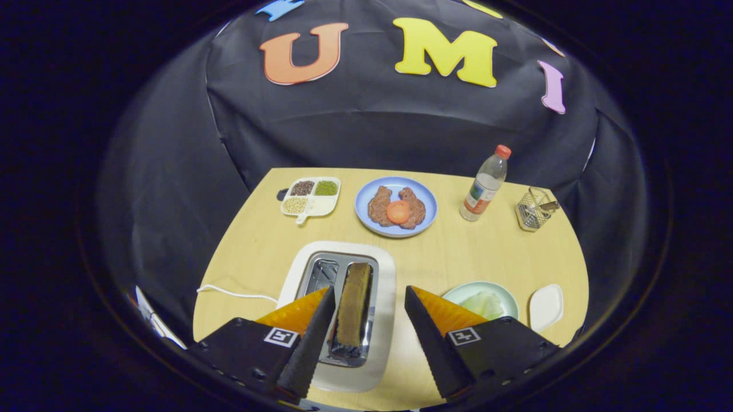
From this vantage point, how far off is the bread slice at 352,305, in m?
0.114 m
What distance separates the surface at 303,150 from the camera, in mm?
635 mm
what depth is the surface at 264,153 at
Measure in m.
0.631 m
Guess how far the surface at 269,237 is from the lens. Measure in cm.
39.0 cm
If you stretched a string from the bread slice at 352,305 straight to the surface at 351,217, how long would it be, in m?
0.334 m
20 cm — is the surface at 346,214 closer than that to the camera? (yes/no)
no
